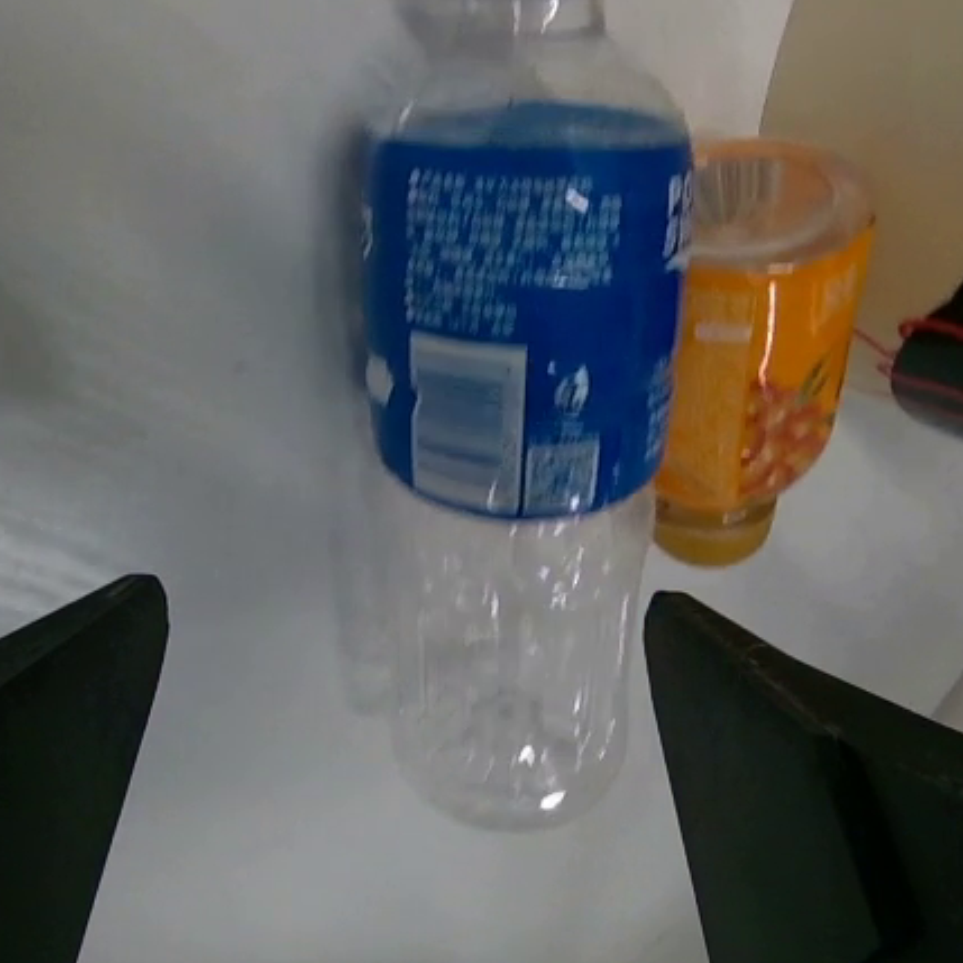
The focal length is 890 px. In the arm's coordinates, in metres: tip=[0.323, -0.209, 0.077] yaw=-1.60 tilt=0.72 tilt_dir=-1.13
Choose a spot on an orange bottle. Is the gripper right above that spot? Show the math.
Orange bottle: pixel (782, 207)
Spot straight below the gripper: (223, 445)
Error right in the picture ≈ 0.119 m
Error up in the picture ≈ 0.042 m
Picture right, in the arm's axes = (cos(yaw), sin(yaw)) = (cos(-1.60), sin(-1.60)) = (-0.029, -1.000)
Picture up, in the arm's axes = (-sin(yaw), cos(yaw)) = (1.000, -0.029)
Move = error right × picture right + error up × picture up = 0.119 × (-0.029, -1.000) + 0.042 × (1.000, -0.029) = (0.039, -0.120) m
Target = tip + move = (0.323, -0.209) + (0.039, -0.120) = (0.362, -0.329) m
Length of the move = √(0.039² + (-0.120)²) = 0.126 m
Lined up (within 0.02 m)? 0.126 ≥ 0.02, so no
